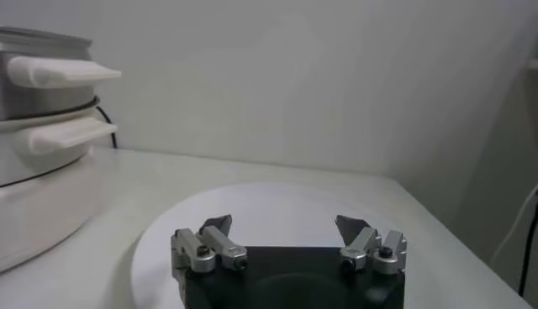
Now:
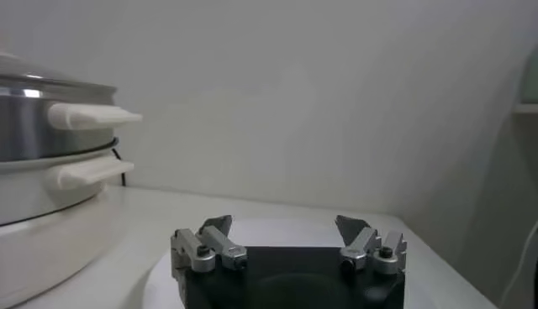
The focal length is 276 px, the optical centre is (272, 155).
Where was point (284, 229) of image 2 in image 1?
[279, 192]
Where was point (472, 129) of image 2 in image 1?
[479, 89]
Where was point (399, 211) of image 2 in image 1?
[397, 173]
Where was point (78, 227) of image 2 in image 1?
[62, 193]
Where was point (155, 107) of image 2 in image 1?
[141, 64]
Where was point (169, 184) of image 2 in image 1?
[161, 145]
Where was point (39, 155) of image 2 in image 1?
[6, 117]
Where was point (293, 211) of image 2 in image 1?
[289, 173]
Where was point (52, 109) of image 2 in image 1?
[11, 64]
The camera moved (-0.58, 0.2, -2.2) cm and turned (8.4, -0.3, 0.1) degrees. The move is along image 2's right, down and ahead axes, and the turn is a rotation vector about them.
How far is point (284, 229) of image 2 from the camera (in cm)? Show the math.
Same point in image 1: (279, 192)
Lens distortion: small
Corrected for the turn = (279, 192) rotated by (-8.4, 0.3, -0.1) degrees = (281, 234)
Parallax in y = 234 - 229 = 5 px, too small to triangulate
Depth by eye ≈ 44.4 cm
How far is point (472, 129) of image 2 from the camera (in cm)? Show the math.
Same point in image 1: (479, 89)
Lens distortion: small
Corrected for the turn = (479, 89) rotated by (-8.4, 0.3, -0.1) degrees = (476, 130)
Parallax in x = 476 - 472 = 4 px, too small to triangulate
Depth by eye ≈ 59.3 cm
